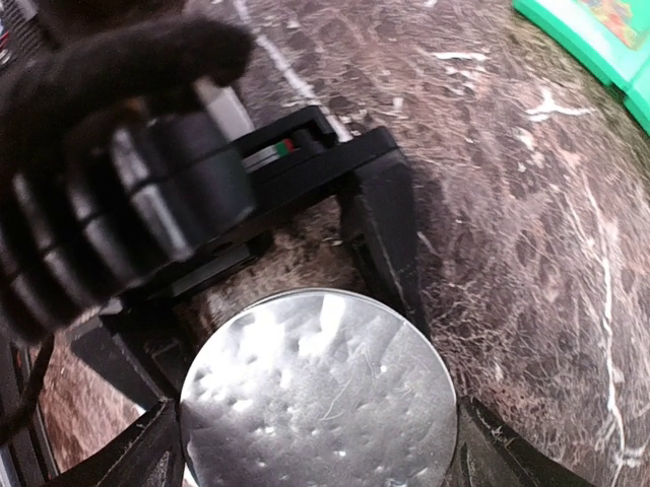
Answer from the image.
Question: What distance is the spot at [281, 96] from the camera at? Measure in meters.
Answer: Somewhere near 0.189 m.

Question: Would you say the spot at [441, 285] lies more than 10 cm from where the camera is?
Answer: yes

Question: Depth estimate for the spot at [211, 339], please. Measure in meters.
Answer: Around 0.092 m.

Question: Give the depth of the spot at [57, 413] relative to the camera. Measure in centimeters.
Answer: It's roughly 14.8 cm from the lens.

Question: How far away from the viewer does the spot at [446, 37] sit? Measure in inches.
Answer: About 7.9 in from the camera.

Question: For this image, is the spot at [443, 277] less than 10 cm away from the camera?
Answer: no

